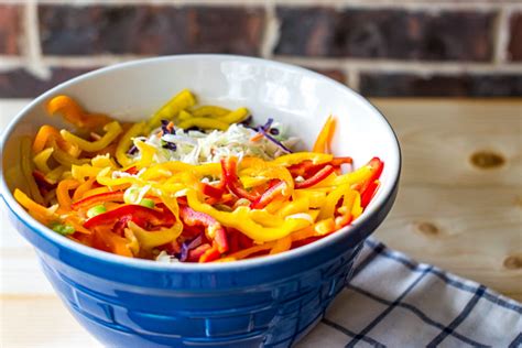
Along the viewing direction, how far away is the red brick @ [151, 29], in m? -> Around 1.19 m
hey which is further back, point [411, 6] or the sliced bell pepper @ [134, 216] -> Point [411, 6]
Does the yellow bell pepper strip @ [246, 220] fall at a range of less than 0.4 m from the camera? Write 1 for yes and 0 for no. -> 0
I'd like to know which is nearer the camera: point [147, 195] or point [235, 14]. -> Point [147, 195]
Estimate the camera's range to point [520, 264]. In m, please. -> Around 0.88 m
